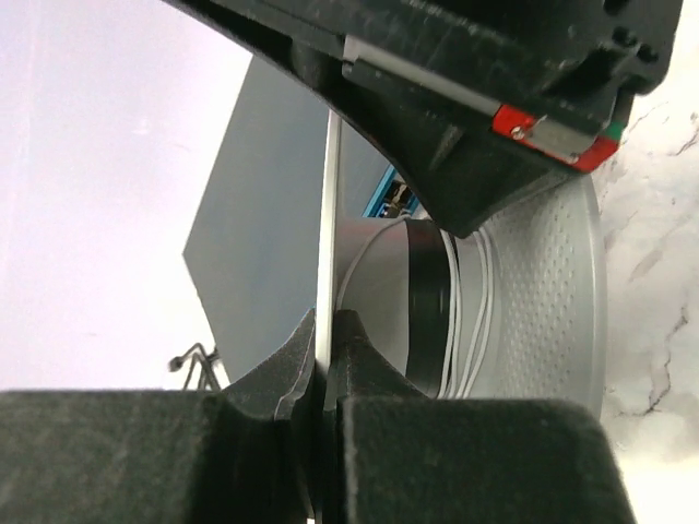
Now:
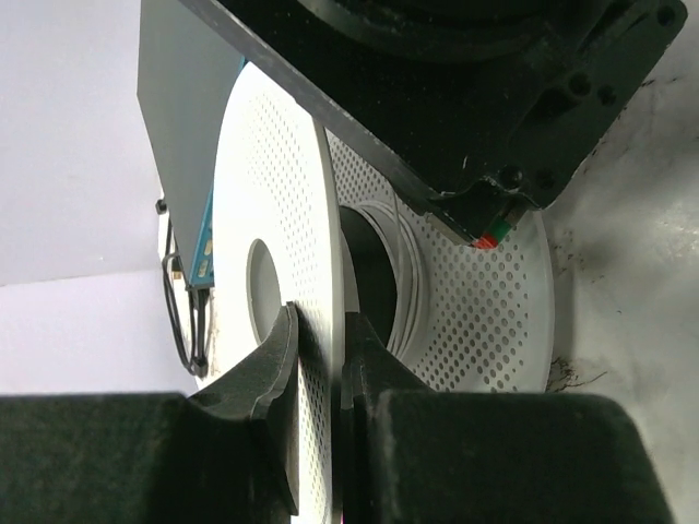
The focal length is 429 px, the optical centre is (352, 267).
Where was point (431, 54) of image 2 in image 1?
moved
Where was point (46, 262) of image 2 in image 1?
hidden
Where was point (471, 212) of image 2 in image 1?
moved
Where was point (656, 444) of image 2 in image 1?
out of view
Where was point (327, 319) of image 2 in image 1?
moved
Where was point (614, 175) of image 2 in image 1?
out of view
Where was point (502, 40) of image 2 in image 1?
moved
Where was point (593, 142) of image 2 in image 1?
moved
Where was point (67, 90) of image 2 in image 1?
[115, 243]
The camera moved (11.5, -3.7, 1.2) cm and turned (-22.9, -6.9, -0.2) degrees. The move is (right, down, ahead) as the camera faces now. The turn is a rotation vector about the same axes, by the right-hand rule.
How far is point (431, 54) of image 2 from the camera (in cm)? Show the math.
In image 1: it moved, so can't triangulate
Depth by eye ≈ 6.4 cm
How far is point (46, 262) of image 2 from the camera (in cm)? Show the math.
In image 1: hidden, so can't triangulate
Depth by eye ≈ 72.1 cm
